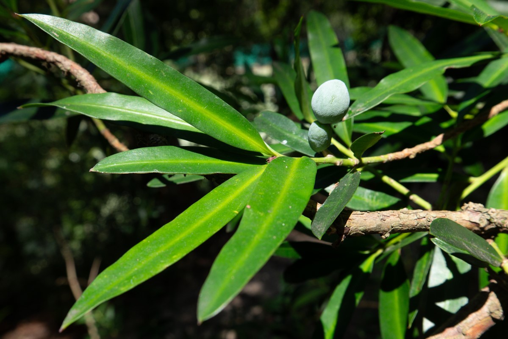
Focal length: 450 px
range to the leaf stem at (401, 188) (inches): 8.6
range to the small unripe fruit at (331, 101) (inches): 6.9
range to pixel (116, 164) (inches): 6.8
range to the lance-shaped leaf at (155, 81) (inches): 6.8
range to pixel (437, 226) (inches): 6.4
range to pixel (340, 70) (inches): 10.1
